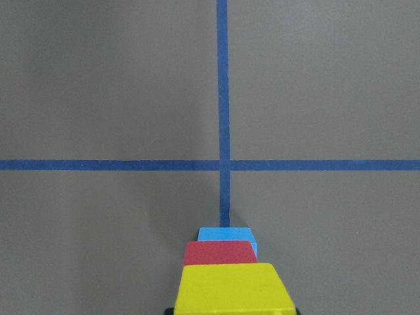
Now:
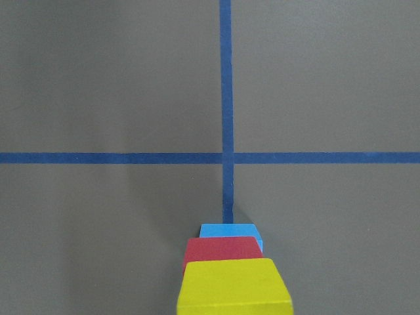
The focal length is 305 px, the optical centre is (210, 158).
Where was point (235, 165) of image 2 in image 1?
[231, 171]
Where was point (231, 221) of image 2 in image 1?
[228, 225]
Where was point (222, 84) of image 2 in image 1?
[219, 95]
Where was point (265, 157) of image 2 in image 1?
[259, 165]
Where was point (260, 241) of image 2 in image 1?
[255, 244]
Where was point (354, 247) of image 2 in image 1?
[344, 250]
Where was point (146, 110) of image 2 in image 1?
[147, 120]
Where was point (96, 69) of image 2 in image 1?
[100, 81]
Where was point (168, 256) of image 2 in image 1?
[167, 259]
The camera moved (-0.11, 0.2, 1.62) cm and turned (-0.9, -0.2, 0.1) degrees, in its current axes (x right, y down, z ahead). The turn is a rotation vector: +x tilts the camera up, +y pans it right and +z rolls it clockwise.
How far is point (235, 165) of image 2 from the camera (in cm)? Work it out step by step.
Match in image 1: (231, 171)
Lens distortion: small
Corrected for the turn = (231, 171) rotated by (0.9, 0.2, -0.1) degrees = (232, 166)
Shift in x = 232 - 235 = -3 px, too small to triangulate
Depth by eye ≈ 27.4 cm
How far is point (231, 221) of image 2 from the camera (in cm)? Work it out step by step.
Match in image 1: (228, 225)
Lens distortion: small
Corrected for the turn = (228, 225) rotated by (0.9, 0.2, -0.1) degrees = (229, 220)
Shift in x = 229 - 231 = -2 px, too small to triangulate
Depth by eye ≈ 27.8 cm
